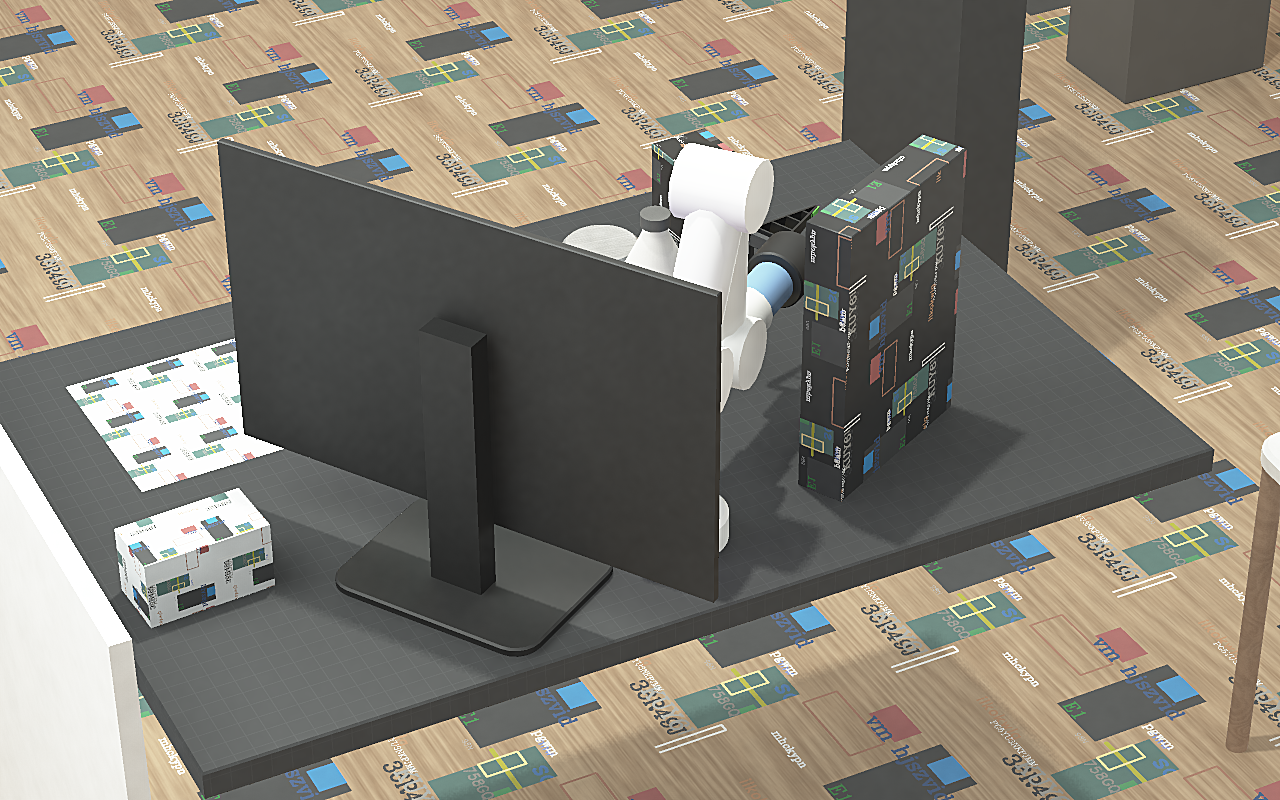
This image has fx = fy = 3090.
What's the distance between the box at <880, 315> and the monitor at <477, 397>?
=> about 1.4 ft
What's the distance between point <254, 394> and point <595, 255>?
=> about 1.5 ft
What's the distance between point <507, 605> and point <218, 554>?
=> about 0.9 ft
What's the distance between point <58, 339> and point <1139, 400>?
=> about 6.9 ft
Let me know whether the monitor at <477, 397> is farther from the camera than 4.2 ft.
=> yes
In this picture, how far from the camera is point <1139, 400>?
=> about 10.2 ft
